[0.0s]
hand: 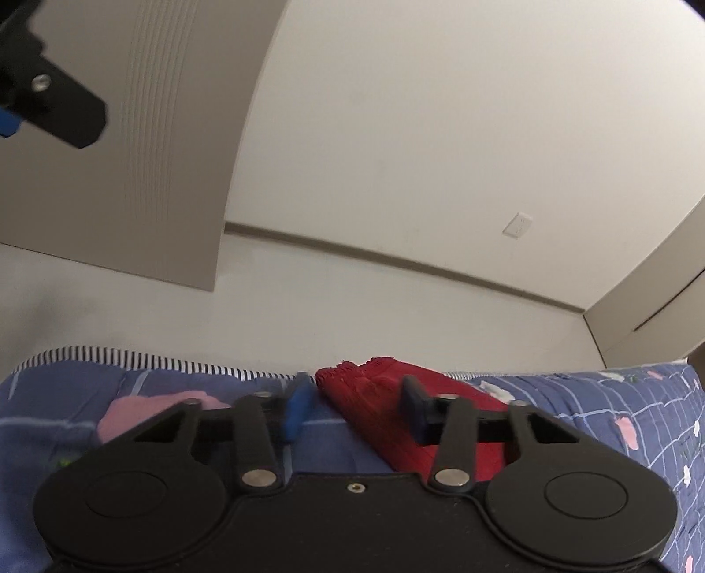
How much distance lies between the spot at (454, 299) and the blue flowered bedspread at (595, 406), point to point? About 85.3 cm
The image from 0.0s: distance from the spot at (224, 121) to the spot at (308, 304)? About 53.8 cm
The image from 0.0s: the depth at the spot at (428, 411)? About 9.8 cm
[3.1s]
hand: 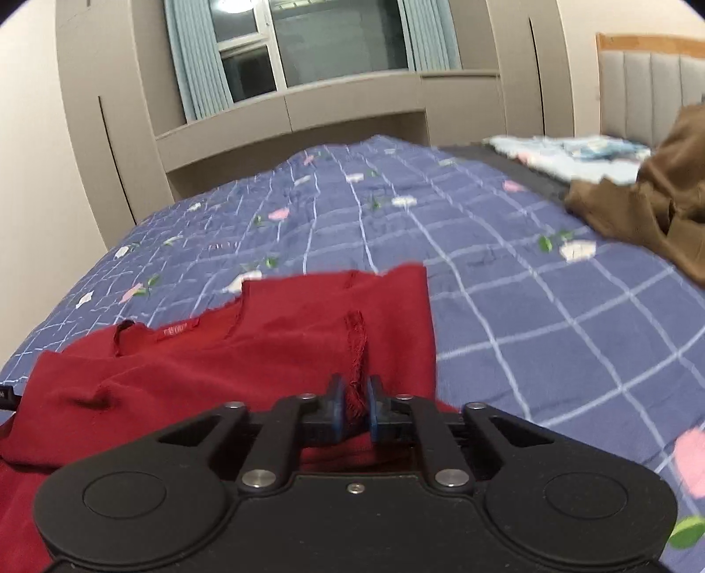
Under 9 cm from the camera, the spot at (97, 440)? No
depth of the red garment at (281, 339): About 21.2 cm
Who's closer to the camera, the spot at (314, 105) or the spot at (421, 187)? The spot at (421, 187)
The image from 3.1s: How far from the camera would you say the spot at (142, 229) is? About 80.1 cm
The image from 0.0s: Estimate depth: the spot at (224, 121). About 42.7 cm
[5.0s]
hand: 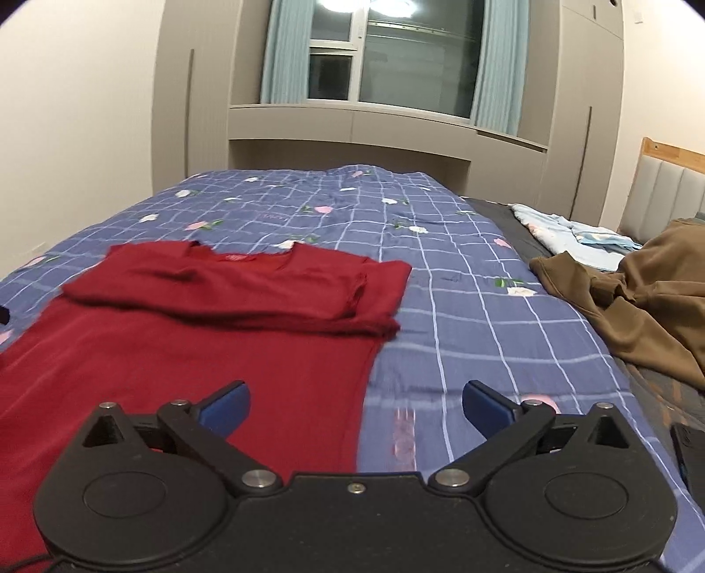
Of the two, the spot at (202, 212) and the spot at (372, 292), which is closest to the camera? The spot at (372, 292)
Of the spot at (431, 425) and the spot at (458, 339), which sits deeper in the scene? The spot at (458, 339)
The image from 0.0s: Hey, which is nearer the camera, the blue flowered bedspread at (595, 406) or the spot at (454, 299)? The blue flowered bedspread at (595, 406)
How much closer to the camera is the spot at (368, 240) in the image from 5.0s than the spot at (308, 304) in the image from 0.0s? 32.9 cm
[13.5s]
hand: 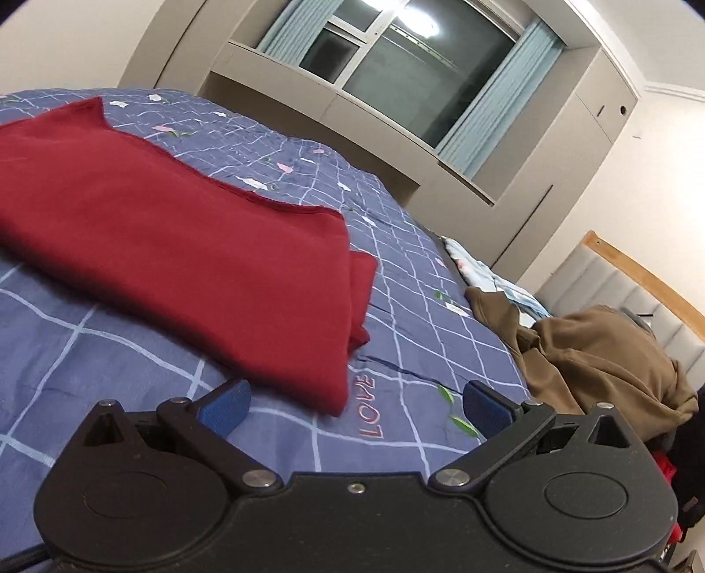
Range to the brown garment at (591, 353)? About 60.8 cm
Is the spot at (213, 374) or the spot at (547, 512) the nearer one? The spot at (547, 512)
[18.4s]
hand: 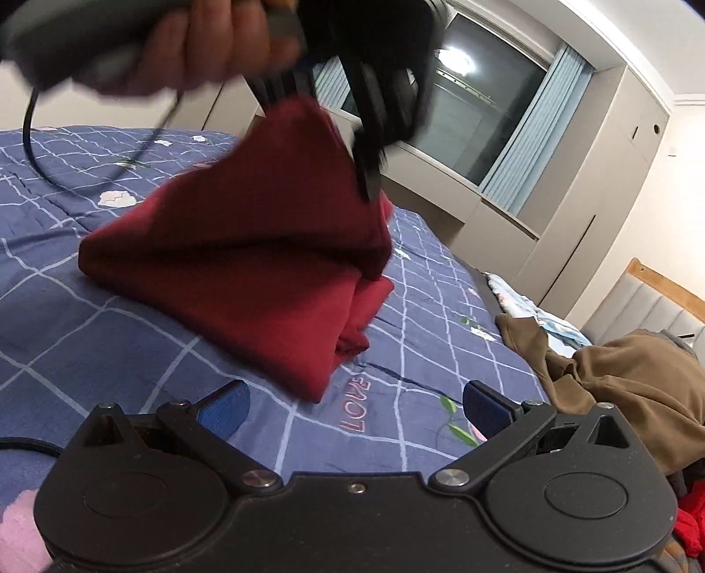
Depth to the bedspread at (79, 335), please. About 12.9 cm
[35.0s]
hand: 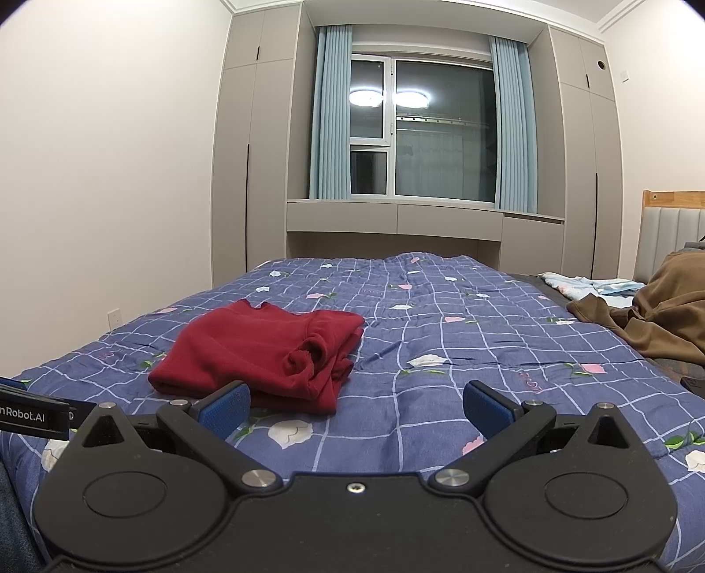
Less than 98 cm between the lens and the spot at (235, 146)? No
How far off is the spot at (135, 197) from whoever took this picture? About 129.0 cm
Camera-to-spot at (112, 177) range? About 110.5 cm
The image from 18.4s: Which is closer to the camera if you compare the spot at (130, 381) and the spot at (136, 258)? The spot at (130, 381)
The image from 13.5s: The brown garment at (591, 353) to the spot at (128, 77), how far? About 239.4 cm
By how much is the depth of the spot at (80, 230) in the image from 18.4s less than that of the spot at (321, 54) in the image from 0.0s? 34.5 cm
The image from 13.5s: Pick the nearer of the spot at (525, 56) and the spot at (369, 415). The spot at (369, 415)
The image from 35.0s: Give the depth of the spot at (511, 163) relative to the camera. About 219.4 cm
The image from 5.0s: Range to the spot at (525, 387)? About 26.0 cm
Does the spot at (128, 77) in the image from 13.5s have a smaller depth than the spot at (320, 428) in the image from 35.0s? No
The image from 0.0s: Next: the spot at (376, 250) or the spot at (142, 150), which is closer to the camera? The spot at (142, 150)
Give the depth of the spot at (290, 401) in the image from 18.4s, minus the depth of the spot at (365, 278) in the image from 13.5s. -13.4 cm
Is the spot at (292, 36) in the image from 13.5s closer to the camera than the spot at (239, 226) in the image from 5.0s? No
